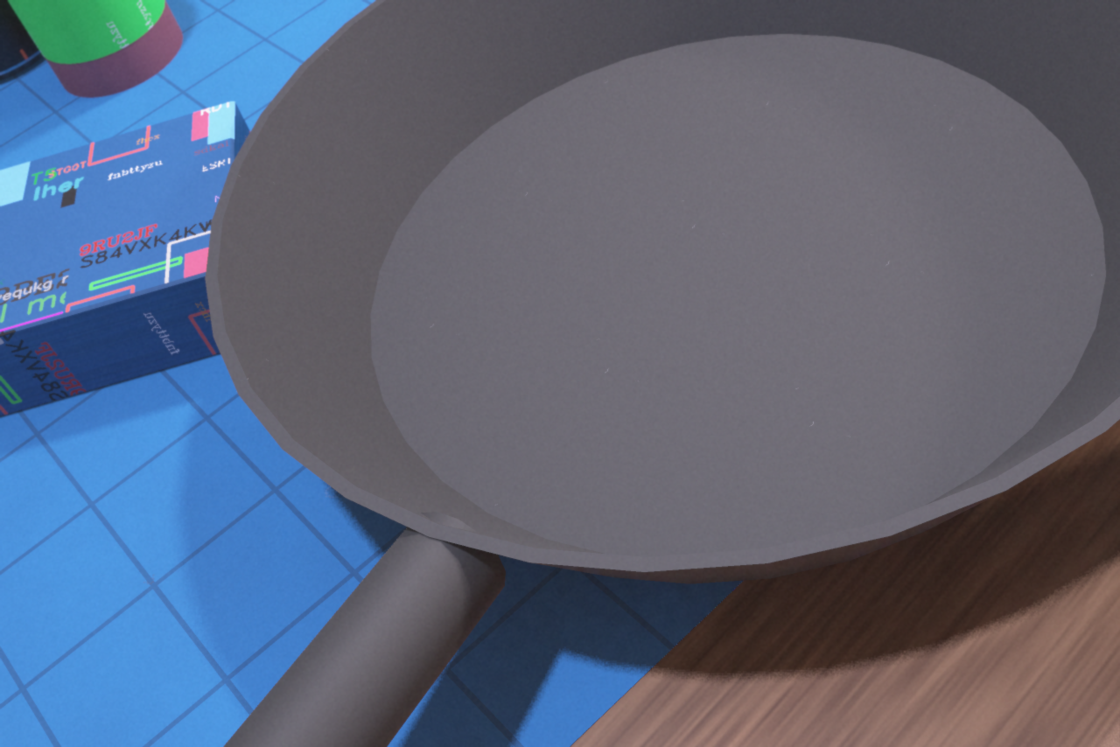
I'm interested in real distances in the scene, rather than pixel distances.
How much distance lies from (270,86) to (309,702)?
0.275 m

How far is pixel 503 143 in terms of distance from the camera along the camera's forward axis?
0.363 m

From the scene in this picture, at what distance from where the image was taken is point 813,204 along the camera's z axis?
318 millimetres

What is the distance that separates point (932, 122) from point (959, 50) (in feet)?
0.089

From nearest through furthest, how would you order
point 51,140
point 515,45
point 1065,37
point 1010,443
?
point 1010,443, point 1065,37, point 515,45, point 51,140

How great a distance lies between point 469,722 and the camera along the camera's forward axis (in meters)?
0.248

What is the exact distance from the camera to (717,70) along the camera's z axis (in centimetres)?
36.4

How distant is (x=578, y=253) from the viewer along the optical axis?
12.81 inches

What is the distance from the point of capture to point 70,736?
267 millimetres

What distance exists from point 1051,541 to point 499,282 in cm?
15.1

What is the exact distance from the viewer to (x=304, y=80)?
0.336 meters

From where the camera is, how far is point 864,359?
0.922 ft

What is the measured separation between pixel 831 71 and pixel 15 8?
0.910 feet

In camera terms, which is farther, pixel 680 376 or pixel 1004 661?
pixel 680 376

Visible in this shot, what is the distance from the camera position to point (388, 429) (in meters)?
0.294

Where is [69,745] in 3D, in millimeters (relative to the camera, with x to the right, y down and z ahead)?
(-107, 81, 266)

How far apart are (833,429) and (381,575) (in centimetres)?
10.8

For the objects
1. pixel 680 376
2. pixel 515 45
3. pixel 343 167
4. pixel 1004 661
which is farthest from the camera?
pixel 515 45

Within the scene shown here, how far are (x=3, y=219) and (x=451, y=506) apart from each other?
0.178 meters

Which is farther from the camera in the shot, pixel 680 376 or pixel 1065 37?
pixel 1065 37

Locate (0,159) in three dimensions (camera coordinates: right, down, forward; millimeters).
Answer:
(-196, -75, 428)

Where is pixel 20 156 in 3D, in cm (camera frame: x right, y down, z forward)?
(-18.9, -7.6, 42.6)

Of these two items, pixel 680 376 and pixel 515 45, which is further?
pixel 515 45
